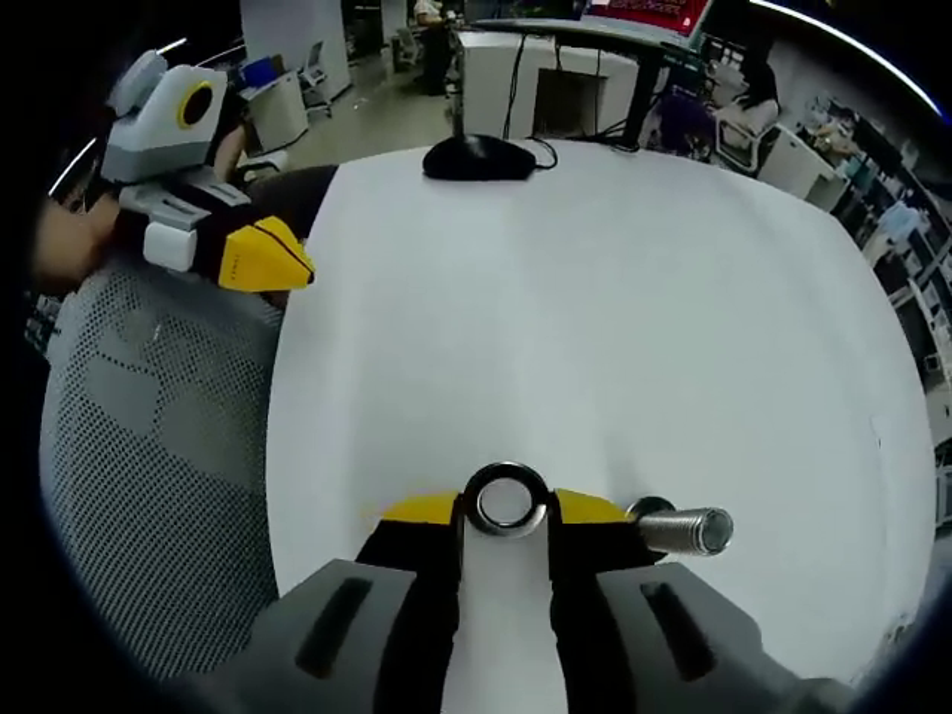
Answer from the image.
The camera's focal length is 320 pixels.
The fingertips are 2.8cm off the work surface.
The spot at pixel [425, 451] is 0.0cm above the work surface.
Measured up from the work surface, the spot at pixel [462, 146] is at 3.0cm.
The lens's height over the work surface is 16.6cm.
